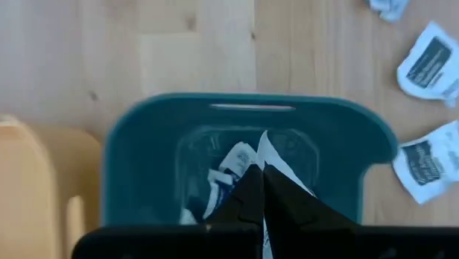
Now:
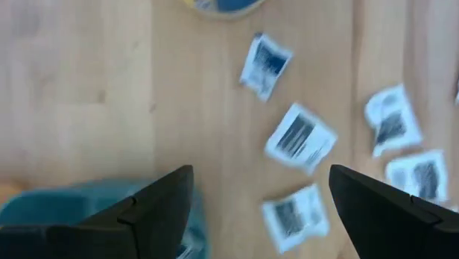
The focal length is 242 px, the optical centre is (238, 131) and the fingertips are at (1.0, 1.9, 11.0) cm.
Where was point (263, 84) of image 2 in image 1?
[390, 2]
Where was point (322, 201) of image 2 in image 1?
out of view
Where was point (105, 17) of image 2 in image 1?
out of view
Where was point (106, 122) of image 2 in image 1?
[197, 52]
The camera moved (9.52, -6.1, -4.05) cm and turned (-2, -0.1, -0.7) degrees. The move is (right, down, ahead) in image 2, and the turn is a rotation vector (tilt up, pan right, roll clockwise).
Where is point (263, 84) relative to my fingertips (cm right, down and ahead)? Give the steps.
Same point in image 1: (390, 2)
Lens distortion: small
With the camera's turn undone = (390, 2) rotated by (2, 0.1, 0.7) degrees = (395, -7)
Shift in x = 395 - 263 = 132 px
Pixels from centre = 395 - 238 = 157 px
Depth = (focal length * move right - pixels from centre * move ahead) / shift = (242 * 9.52 - 157 * (-4.05)) / 132 = (2303.84 - (-635.85)) / 132 = 2939.69 / 132 = 22.3 cm
Right of the camera = (x - centre x) * depth / focal length = (263 - 238) * 22.3 / 242 = 2.3 cm
Down from the camera = (y - centre y) * depth / focal length = (84 - 131) * 22.3 / 242 = -4.3 cm
Offset = (right, down, depth) - fingertips = (2.3, -4.3, 22.3) - (1.0, 1.9, 11.0) = (1.3, -6.2, 11.3) cm
Between the fingers? no
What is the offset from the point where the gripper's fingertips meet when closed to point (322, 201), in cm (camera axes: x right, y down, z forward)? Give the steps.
Same point in image 1: out of view, so can't triangulate
Estimated depth ≈ 22.5 cm
Right of the camera = (x - centre x) * depth / focal length = (322 - 238) * 22.5 / 242 = 7.8 cm
Down from the camera = (y - centre y) * depth / focal length = (201 - 131) * 22.5 / 242 = 6.5 cm
Offset = (right, down, depth) - fingertips = (7.8, 6.5, 22.5) - (1.0, 1.9, 11.0) = (6.8, 4.6, 11.5) cm
Between the fingers? no
